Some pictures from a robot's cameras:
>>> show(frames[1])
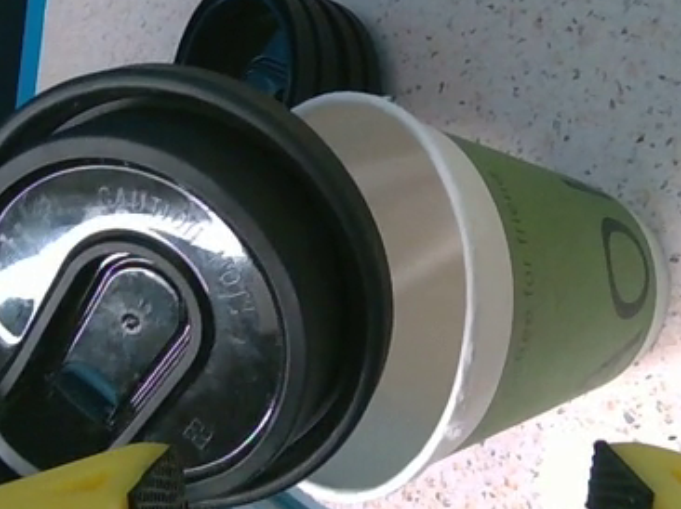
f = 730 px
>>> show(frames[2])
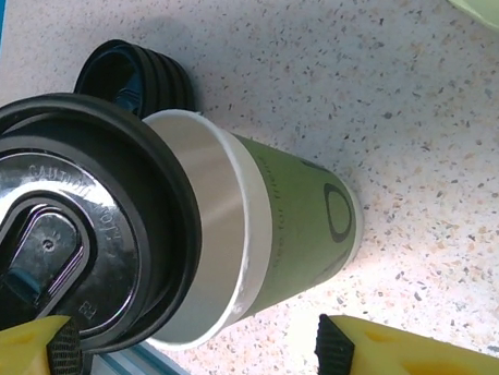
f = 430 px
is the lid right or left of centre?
left
